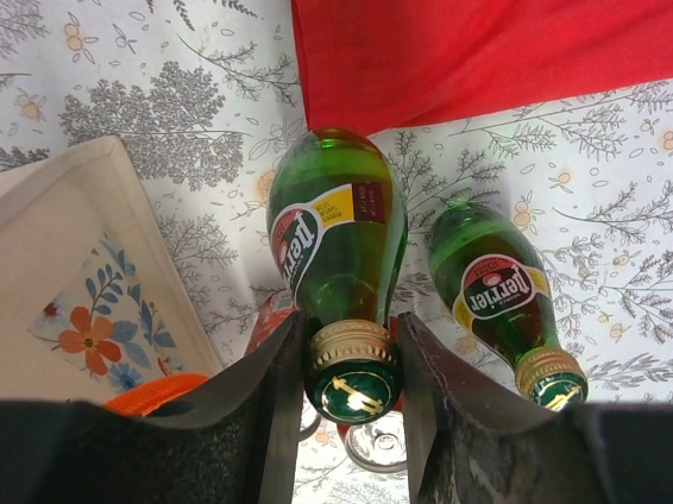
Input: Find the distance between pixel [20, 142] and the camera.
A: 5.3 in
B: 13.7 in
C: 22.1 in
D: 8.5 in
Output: B
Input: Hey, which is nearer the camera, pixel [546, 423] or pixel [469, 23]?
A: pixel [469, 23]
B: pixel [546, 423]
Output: B
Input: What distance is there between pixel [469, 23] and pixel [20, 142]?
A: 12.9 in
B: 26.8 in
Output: A
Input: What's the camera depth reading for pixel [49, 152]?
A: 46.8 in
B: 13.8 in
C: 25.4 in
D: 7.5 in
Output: B
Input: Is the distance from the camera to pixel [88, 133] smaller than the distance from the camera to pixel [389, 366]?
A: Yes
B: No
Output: B
